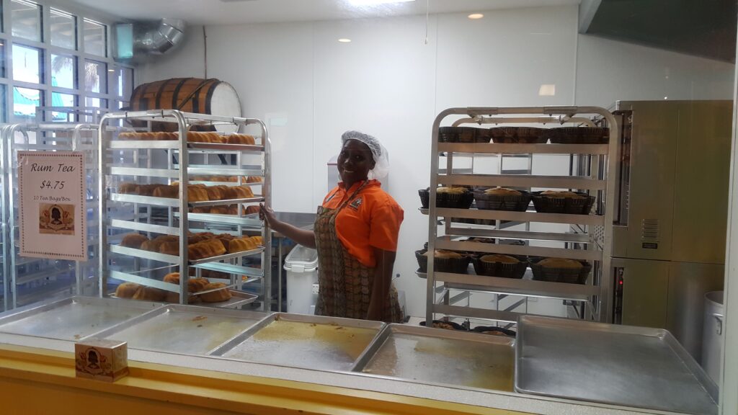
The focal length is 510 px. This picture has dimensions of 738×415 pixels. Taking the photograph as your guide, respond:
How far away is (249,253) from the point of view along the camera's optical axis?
222cm

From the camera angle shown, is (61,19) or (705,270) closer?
(705,270)

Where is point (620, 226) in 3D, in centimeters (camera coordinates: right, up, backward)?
(86, -7, -173)

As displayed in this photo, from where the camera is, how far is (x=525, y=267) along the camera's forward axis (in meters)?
2.02

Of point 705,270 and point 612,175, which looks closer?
point 705,270

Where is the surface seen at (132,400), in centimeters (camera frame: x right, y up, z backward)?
(-51, -42, -110)

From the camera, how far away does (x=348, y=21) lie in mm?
1792

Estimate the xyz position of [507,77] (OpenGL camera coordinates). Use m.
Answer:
(0.48, 0.45, -1.76)

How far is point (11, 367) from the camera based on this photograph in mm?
1187

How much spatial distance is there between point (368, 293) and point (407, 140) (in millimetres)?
604

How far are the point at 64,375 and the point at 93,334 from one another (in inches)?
10.1

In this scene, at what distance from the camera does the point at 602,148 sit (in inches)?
69.2

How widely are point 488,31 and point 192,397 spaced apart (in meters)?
1.44

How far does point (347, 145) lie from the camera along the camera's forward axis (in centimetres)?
190

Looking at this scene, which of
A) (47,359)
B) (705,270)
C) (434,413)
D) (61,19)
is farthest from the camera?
(61,19)

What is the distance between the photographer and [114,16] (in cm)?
179

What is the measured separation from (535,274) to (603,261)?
267 millimetres

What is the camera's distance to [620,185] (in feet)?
5.63

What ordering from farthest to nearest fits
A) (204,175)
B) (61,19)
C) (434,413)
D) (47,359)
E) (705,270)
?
(204,175)
(61,19)
(705,270)
(47,359)
(434,413)

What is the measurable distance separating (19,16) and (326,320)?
1.44 metres

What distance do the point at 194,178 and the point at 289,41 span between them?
2.71ft

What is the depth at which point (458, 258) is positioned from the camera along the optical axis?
6.59 ft

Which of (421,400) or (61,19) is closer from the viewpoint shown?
(421,400)
